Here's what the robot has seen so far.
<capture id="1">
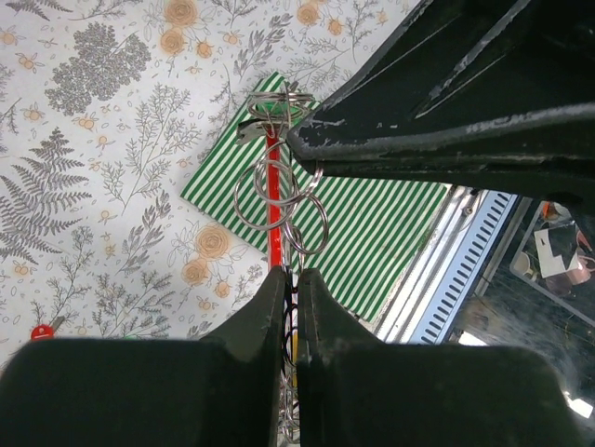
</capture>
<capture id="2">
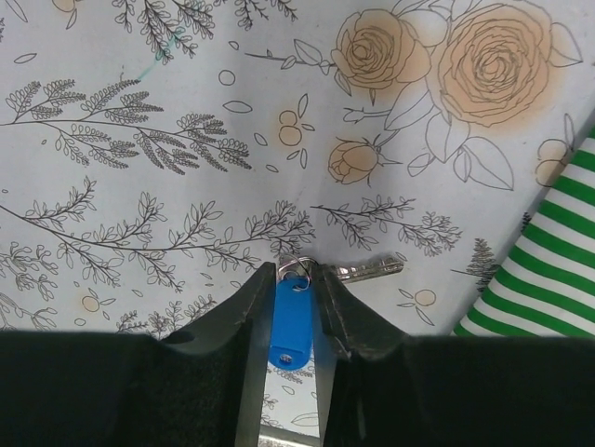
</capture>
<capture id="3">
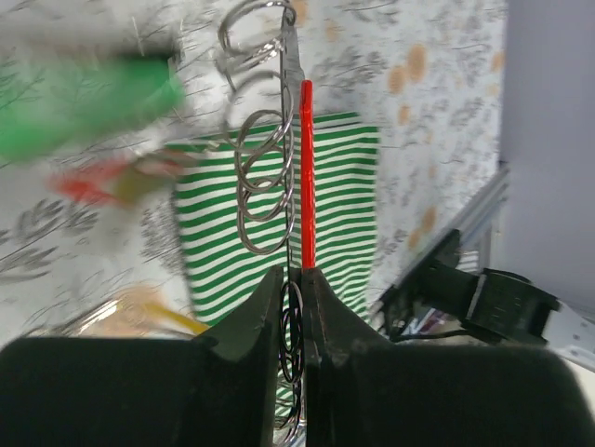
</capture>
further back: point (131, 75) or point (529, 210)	point (529, 210)
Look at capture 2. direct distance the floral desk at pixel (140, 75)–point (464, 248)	14.5 cm
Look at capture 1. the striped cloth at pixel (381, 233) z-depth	45.6 cm
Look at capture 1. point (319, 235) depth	44.3 cm
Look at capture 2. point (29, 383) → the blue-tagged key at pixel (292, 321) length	13.7 cm
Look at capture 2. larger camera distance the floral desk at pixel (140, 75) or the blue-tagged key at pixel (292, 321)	the blue-tagged key
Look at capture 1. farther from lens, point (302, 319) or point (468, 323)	point (468, 323)
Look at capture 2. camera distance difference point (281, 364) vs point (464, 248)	2.7 cm
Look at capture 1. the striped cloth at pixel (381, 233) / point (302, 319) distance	37.9 cm
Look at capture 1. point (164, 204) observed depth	42.8 cm
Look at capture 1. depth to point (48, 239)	40.8 cm
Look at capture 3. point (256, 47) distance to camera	24.5 cm
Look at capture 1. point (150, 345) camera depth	3.3 cm
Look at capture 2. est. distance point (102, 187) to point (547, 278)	18.4 cm
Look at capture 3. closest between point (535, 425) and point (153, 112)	point (535, 425)
